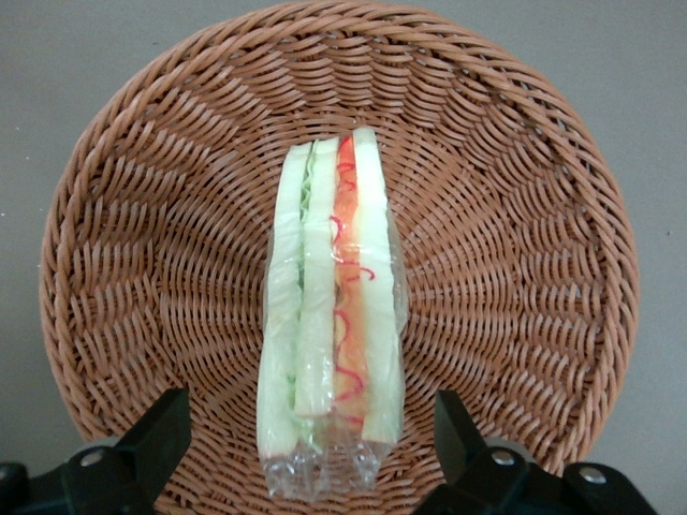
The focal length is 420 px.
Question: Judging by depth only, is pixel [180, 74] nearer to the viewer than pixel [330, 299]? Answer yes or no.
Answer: No.

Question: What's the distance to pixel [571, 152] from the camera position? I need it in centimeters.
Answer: 18.7 cm.

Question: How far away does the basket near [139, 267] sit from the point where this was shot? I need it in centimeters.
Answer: 24.1 cm.

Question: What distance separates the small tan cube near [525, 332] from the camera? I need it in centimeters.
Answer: Small tan cube not visible.

